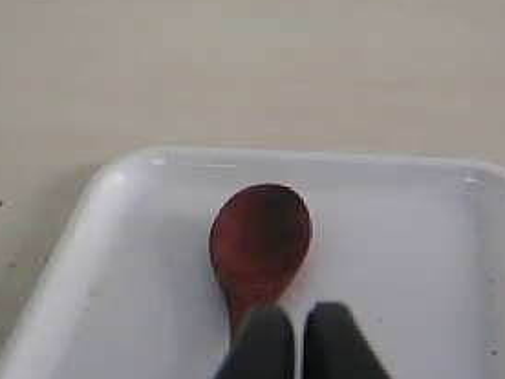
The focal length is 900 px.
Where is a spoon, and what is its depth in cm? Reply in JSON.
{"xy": [262, 229], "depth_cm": 37.5}
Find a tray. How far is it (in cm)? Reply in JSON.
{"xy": [429, 246], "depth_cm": 38.9}
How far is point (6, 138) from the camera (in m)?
0.460
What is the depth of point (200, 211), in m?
0.409
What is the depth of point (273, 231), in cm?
37.4
